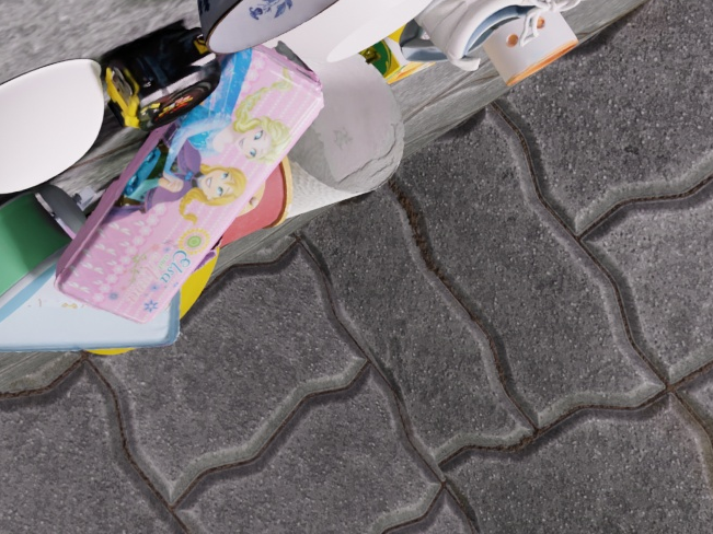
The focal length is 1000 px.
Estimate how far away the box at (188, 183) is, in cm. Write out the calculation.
Endpoints: (286, 57), (93, 307)
True size: about 22.6 cm
Size in pixels = sqrt((286 - 93)^2 + (307 - 57)^2) = 316 px
Distance from the camera = focal length * true size / size in pixels = 1000 * 22.6 / 316 = 71.5 cm
